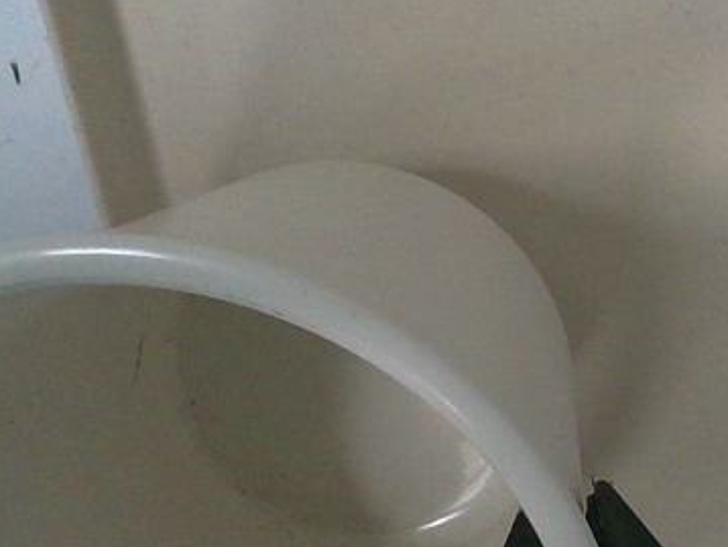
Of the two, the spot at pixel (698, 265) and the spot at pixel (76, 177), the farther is the spot at pixel (76, 177).
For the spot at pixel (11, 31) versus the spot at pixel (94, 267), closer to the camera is the spot at pixel (94, 267).
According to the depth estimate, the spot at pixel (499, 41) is 15.3 cm from the camera.
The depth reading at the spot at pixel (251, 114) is 16.7 cm.
